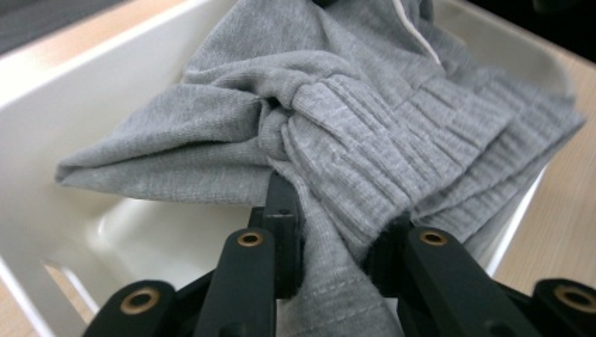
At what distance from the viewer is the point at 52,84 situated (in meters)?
0.150

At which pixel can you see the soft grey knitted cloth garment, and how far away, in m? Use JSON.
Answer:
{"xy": [364, 132], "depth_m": 0.094}

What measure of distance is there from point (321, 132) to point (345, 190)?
0.021 m

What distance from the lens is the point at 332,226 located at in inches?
3.40

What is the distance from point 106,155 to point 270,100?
0.068 meters

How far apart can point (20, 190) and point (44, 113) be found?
40 mm

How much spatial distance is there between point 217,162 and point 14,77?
272 mm

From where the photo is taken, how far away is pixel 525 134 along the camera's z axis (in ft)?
0.385

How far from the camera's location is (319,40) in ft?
0.575

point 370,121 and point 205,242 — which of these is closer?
point 370,121

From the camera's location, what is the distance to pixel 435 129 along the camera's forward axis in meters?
0.109

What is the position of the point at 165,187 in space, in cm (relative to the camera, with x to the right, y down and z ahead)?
(-5.7, 0.8, 13.1)

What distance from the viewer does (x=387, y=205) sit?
83mm

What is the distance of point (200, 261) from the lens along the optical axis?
0.200 meters

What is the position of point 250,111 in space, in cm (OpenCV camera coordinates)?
(-1.8, -2.2, 11.9)

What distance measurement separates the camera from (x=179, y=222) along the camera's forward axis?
0.689 ft

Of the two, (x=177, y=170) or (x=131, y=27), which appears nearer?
(x=177, y=170)

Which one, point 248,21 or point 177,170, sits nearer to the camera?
point 177,170
